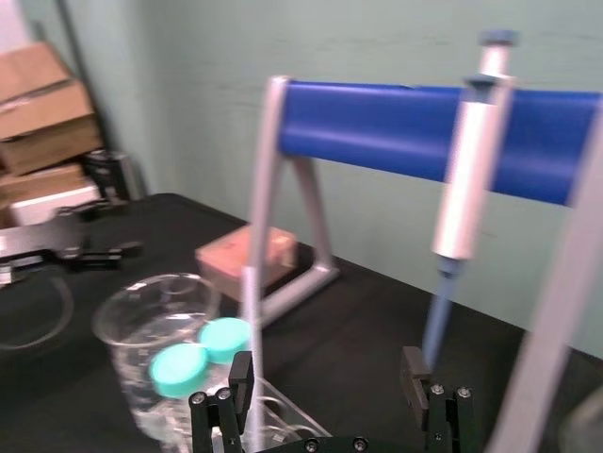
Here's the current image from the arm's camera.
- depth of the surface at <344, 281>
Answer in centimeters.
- 52.6 cm
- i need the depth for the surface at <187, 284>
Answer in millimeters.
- 348 mm
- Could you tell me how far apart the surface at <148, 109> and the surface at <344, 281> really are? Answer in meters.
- 1.239 m
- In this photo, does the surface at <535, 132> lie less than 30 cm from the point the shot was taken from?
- Yes
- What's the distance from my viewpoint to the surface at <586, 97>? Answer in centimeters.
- 22.2 cm
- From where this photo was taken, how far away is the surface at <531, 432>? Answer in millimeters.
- 259 mm
